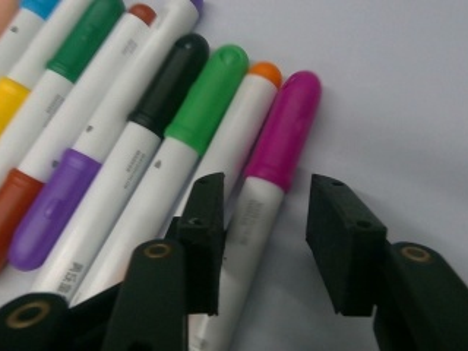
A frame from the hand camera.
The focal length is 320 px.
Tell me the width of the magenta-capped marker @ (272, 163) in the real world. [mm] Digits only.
16

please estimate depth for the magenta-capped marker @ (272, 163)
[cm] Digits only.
11.1

